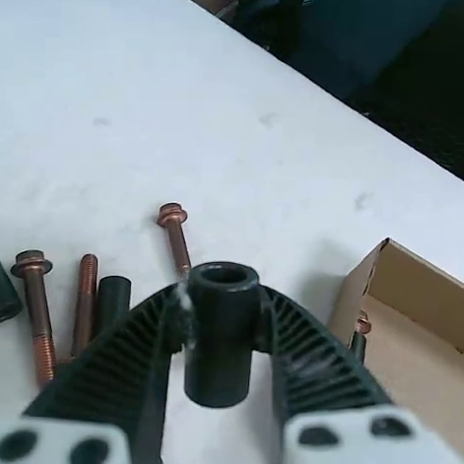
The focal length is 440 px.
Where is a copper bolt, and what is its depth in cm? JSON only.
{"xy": [171, 215], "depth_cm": 29.1}
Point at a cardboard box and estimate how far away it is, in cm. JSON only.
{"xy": [454, 360], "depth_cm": 31.2}
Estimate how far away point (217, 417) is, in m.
0.237
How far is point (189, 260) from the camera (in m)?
0.280
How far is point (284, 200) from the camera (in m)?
0.353
